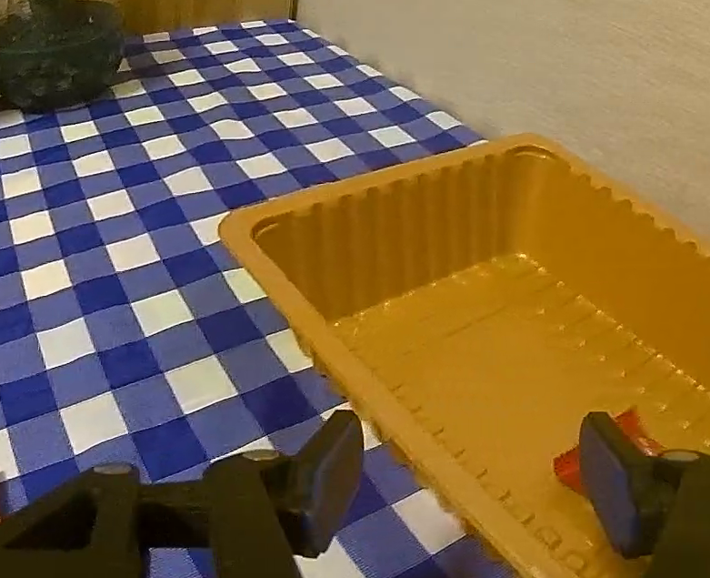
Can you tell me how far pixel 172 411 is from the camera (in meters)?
0.296

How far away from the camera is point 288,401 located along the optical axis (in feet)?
1.003

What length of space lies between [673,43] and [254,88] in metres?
0.341

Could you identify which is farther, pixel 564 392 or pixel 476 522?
pixel 564 392

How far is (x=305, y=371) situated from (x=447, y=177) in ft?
0.418

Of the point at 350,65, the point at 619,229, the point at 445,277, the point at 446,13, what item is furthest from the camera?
the point at 350,65

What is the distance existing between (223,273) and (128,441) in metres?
0.120

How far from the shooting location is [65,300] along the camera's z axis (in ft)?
1.130

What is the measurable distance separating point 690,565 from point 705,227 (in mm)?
370

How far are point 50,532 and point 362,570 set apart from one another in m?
0.181

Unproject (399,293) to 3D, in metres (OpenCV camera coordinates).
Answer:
(0.024, 0.002, 0.364)

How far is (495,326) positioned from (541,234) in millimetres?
74

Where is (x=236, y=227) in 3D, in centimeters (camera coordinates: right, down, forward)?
(-5.2, -2.7, 29.4)

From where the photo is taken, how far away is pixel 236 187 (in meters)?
0.440

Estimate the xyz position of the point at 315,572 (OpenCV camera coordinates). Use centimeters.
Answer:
(-1.8, 10.6, 24.0)

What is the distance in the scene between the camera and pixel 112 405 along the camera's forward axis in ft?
0.967

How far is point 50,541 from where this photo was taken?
0.269 ft

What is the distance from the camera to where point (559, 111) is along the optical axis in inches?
17.83

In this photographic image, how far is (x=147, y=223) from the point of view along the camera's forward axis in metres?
0.402

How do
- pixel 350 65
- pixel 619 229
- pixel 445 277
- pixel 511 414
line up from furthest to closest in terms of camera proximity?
pixel 350 65, pixel 445 277, pixel 619 229, pixel 511 414

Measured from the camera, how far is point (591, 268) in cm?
36.7

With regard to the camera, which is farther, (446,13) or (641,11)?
(446,13)

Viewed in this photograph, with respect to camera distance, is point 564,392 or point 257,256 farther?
point 564,392
